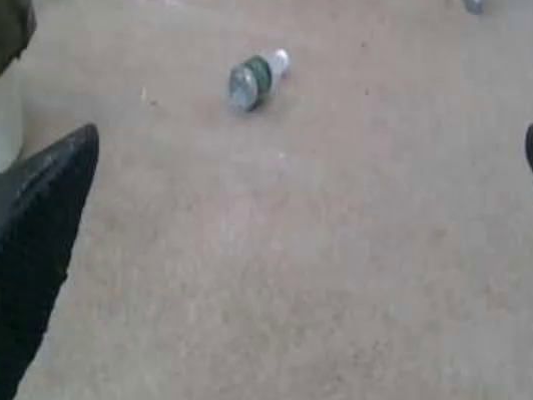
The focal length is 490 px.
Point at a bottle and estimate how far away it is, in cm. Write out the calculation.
Location: (255, 78)
Endpoints: (244, 62), (271, 92)
Size in the image = √((271 − 244)² + (92 − 62)²) = 40 px
Physical size ≈ 6.9 cm
Distance from the camera = focal length × physical size ÷ size in the image = 490 × 6.9 ÷ 40 = 84.5 cm
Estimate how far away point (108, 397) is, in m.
0.455
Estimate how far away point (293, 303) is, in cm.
55.5
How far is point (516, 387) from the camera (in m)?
0.498
